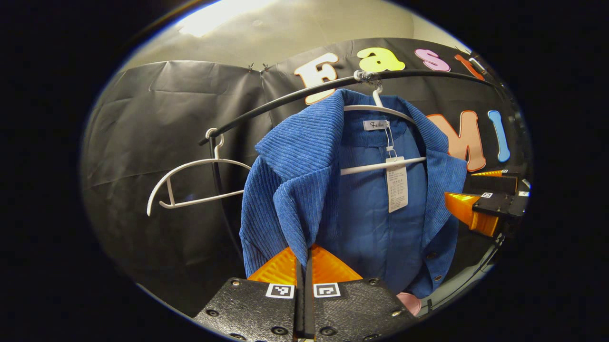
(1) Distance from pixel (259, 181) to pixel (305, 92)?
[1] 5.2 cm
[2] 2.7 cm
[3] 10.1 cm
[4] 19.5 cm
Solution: [4] 19.5 cm
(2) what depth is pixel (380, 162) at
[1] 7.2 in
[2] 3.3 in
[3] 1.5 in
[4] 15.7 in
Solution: [1] 7.2 in
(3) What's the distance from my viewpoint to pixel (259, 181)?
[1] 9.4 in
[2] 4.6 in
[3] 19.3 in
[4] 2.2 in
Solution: [2] 4.6 in
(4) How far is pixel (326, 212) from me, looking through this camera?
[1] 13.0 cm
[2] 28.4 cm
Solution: [1] 13.0 cm
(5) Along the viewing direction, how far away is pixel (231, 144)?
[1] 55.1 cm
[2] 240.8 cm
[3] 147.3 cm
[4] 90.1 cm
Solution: [1] 55.1 cm
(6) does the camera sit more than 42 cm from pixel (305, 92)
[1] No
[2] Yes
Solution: [1] No
